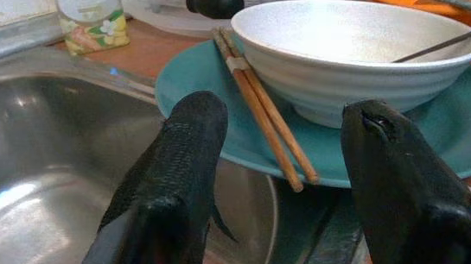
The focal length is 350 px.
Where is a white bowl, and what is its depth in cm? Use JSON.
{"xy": [321, 44], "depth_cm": 30.2}
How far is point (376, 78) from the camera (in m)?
0.173
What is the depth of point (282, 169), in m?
0.153
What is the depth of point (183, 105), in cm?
9.1
